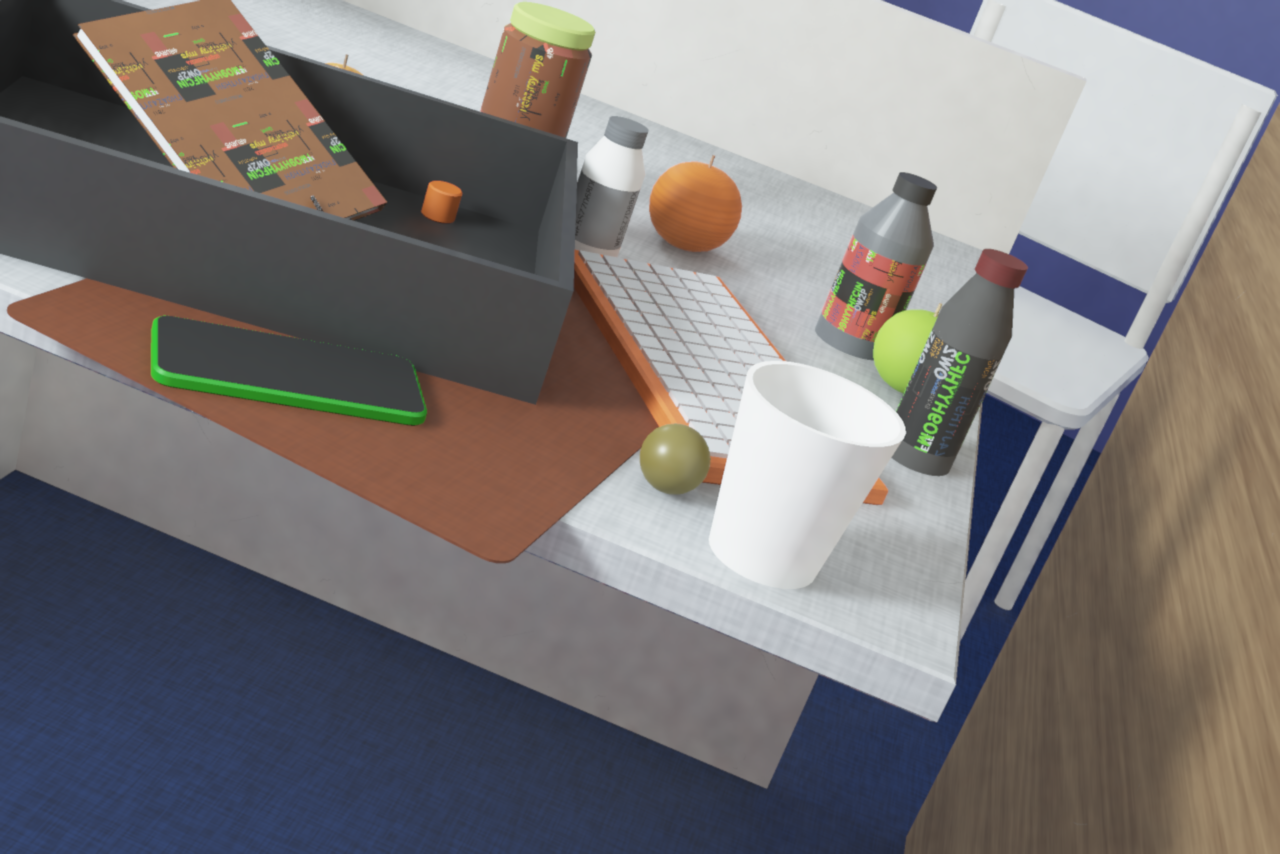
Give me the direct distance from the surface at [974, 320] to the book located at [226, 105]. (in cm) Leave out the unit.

49.4

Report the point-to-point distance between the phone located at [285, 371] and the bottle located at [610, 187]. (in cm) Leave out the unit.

37.0

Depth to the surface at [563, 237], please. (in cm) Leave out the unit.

98.1

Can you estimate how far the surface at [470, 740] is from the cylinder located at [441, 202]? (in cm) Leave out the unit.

80.6

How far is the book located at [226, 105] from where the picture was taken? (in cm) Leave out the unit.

102.2

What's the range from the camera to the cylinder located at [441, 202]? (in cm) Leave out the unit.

113.6

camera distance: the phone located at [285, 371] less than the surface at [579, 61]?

yep

